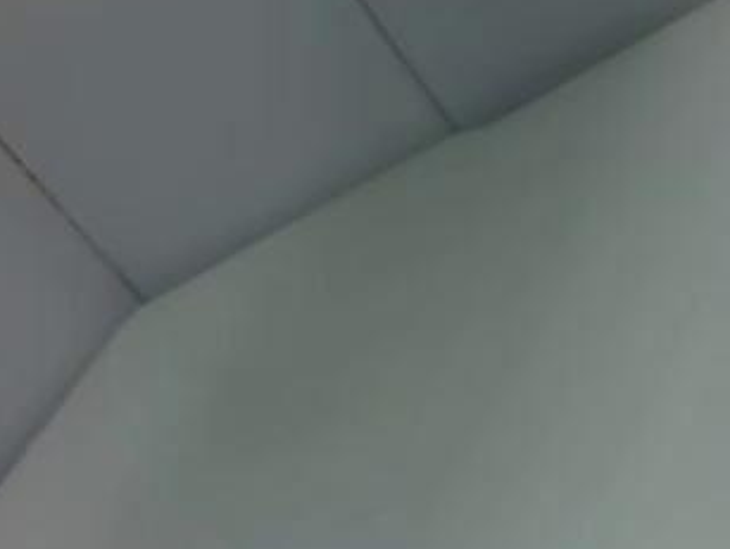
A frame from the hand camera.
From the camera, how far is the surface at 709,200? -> Estimated at 723 mm.
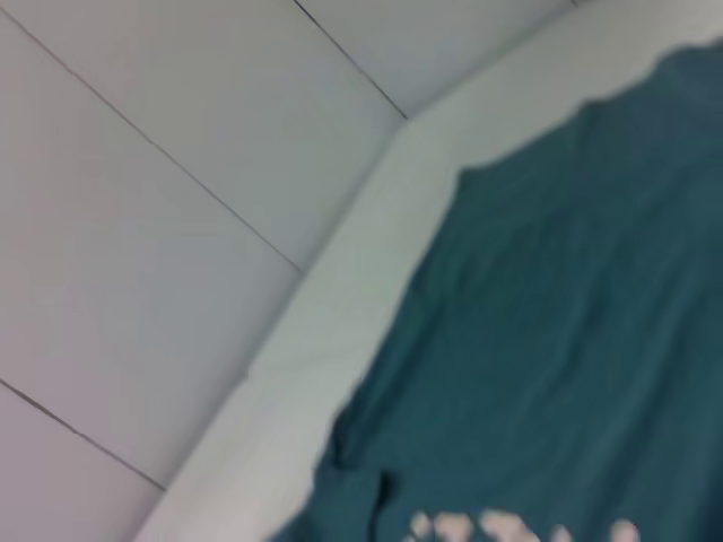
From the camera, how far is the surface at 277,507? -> Estimated at 627 mm.
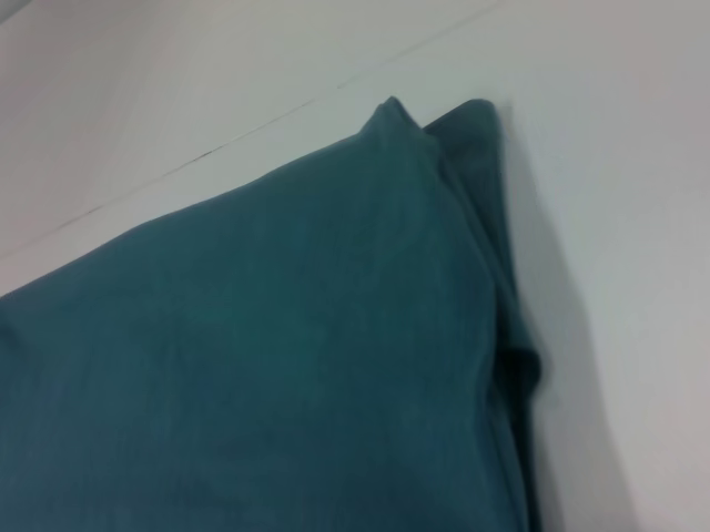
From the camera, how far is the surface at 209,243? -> Estimated at 395 mm.
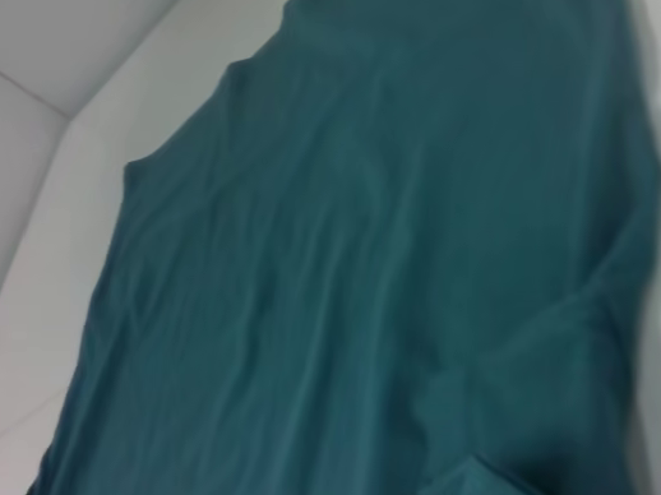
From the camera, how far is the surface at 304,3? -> Estimated at 621 mm.
